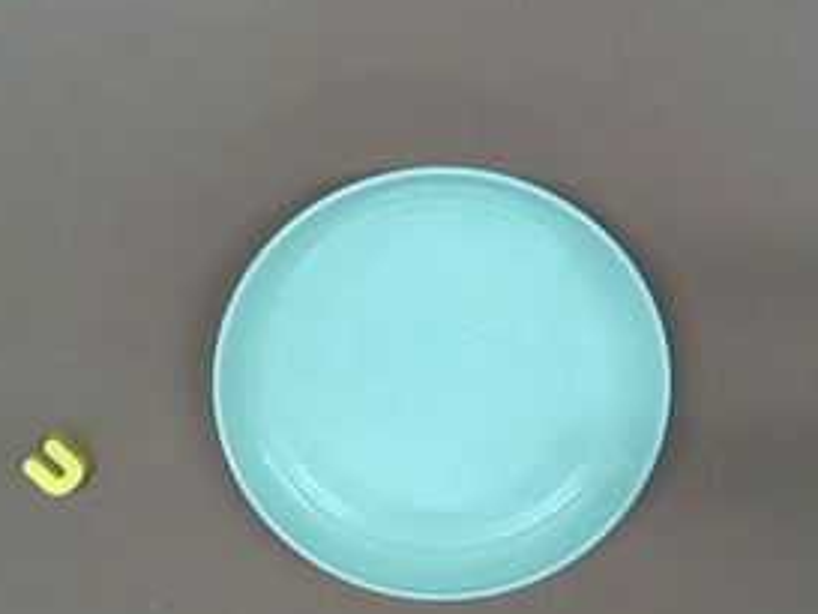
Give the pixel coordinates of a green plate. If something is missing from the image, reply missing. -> (438, 381)
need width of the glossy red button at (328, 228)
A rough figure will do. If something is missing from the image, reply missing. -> missing
